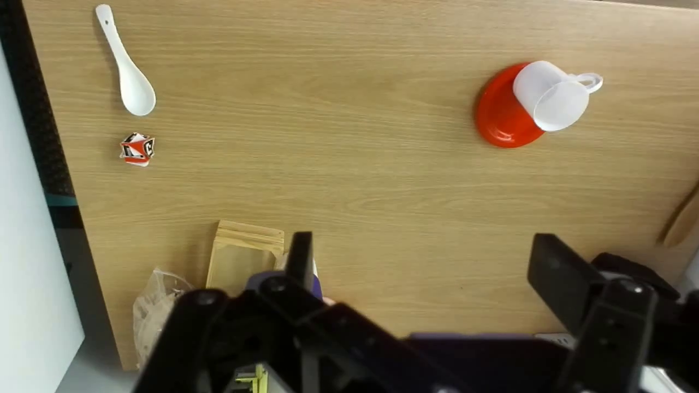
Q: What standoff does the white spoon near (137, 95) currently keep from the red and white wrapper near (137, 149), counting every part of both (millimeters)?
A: roughly 30 millimetres
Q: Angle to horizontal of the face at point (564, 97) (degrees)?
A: roughly 16 degrees
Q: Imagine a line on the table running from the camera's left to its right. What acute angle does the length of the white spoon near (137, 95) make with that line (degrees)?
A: roughly 86 degrees
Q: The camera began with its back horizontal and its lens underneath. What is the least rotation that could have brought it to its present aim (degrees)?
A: roughly 30 degrees
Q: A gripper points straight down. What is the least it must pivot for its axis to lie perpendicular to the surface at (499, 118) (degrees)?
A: roughly 1 degree
